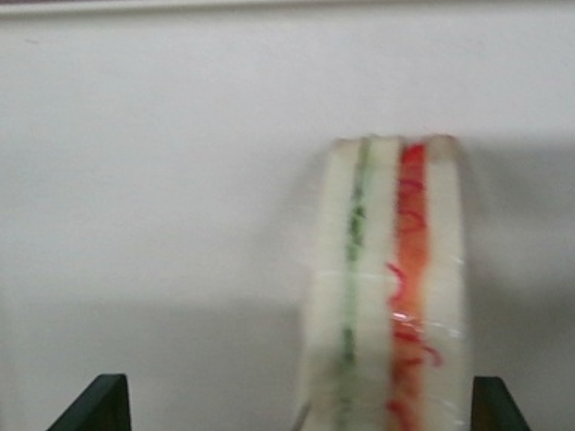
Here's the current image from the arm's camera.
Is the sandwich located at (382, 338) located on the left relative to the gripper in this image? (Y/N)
N
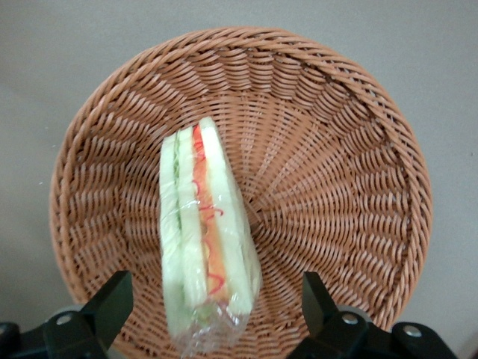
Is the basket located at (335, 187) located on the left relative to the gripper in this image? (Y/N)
N
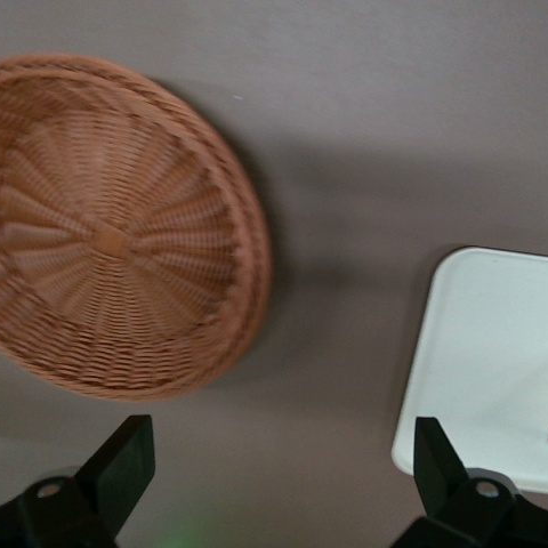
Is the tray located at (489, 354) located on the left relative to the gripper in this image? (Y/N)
N
